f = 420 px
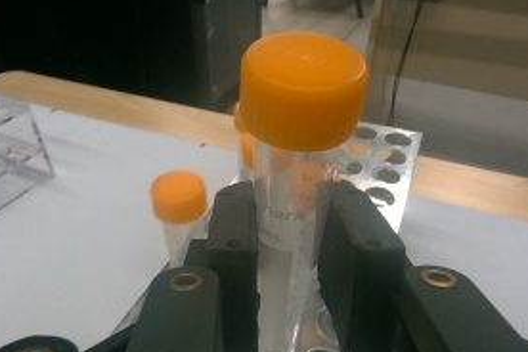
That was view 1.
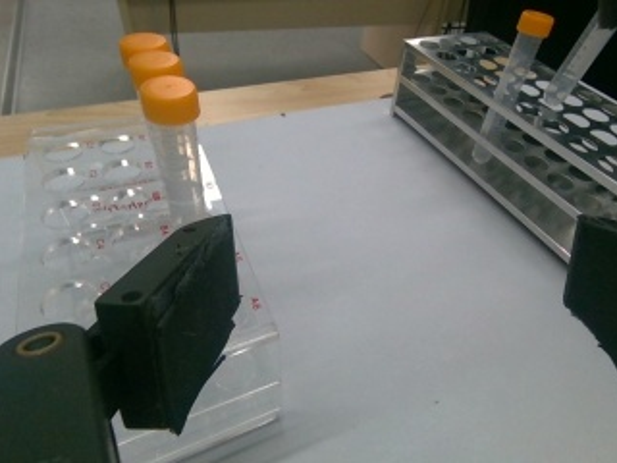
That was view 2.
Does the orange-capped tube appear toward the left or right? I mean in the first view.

left

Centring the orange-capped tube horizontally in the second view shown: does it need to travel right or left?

right

